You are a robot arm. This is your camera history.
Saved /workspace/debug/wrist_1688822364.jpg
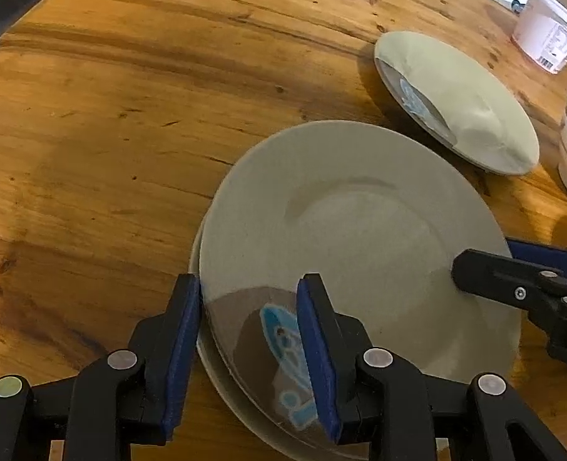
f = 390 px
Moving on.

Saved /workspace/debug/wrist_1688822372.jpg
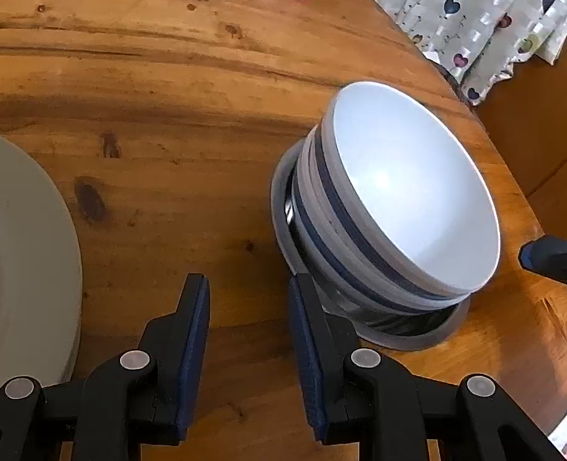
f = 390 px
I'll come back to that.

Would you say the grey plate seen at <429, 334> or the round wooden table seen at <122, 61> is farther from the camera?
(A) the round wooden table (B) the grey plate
(A) the round wooden table
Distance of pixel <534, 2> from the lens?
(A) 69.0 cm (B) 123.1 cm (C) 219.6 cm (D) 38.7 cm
(A) 69.0 cm
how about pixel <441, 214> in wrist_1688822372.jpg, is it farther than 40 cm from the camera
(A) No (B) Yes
(A) No
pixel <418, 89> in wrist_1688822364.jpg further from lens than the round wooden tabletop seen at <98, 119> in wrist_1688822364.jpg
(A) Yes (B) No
(A) Yes
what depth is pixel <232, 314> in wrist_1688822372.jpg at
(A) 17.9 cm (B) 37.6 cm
(A) 17.9 cm
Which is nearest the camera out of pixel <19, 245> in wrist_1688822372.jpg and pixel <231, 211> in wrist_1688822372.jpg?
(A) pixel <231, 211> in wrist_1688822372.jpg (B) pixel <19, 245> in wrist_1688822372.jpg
(B) pixel <19, 245> in wrist_1688822372.jpg
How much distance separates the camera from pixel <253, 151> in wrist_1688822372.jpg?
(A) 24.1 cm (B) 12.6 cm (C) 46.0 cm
(A) 24.1 cm
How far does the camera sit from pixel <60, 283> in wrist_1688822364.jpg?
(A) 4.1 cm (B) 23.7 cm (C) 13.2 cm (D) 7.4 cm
(C) 13.2 cm
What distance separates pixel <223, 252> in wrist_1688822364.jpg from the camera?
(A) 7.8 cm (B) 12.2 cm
(B) 12.2 cm
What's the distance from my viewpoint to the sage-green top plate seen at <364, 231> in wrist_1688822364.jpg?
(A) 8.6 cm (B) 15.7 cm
(B) 15.7 cm
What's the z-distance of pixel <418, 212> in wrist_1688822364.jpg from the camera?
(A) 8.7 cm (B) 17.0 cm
(B) 17.0 cm
